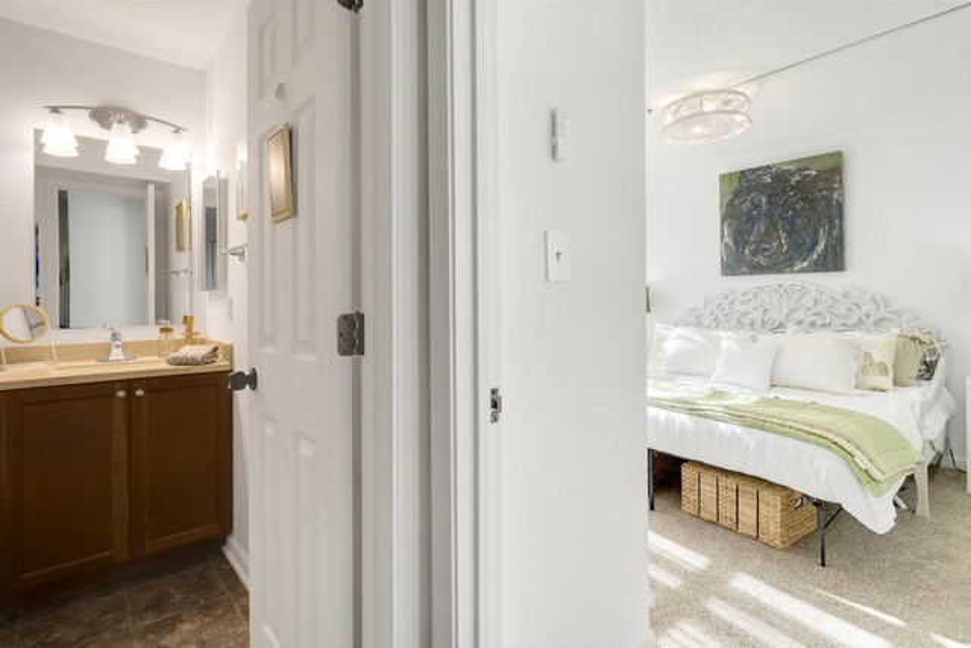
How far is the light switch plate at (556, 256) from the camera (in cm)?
121.2
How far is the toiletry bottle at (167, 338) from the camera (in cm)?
259.8
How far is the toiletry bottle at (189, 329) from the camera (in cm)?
260.0
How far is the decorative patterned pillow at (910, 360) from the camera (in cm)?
324.2
